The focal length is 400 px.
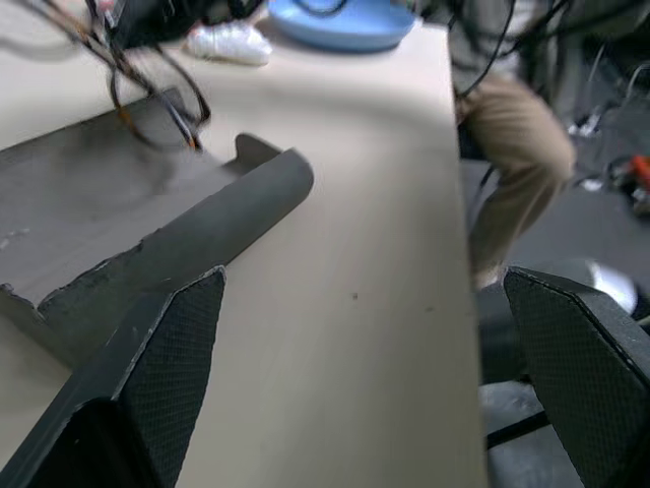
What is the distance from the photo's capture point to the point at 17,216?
0.201 meters

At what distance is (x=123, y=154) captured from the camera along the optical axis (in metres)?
0.243

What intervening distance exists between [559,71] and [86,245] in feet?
3.756

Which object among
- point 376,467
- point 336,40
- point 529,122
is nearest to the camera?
point 376,467

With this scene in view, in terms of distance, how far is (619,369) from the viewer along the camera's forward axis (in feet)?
0.201

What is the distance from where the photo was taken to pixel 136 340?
0.209 ft

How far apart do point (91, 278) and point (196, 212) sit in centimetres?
5.5

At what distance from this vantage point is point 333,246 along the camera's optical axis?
0.723 ft

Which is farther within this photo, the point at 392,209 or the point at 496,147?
the point at 496,147

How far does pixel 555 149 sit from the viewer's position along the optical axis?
88.5 centimetres

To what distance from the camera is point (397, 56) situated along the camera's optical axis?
0.479 m

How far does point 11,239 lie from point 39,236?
1.1 cm

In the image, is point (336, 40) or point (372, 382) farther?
point (336, 40)

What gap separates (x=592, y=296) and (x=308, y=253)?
15.2 cm

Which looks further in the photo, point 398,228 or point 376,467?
point 398,228

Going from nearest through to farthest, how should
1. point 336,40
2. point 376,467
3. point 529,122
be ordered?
1. point 376,467
2. point 336,40
3. point 529,122

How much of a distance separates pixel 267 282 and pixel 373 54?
1.260 feet

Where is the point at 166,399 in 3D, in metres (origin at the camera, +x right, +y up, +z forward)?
(-0.027, -0.026, 0.068)

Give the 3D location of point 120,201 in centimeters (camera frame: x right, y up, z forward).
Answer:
(-11.6, 2.6, 22.4)

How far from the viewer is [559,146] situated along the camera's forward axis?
88.7cm

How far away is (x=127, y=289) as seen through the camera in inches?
5.95

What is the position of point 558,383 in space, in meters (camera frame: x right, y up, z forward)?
(0.046, -0.027, 0.078)

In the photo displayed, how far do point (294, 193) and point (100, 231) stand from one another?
0.104 metres
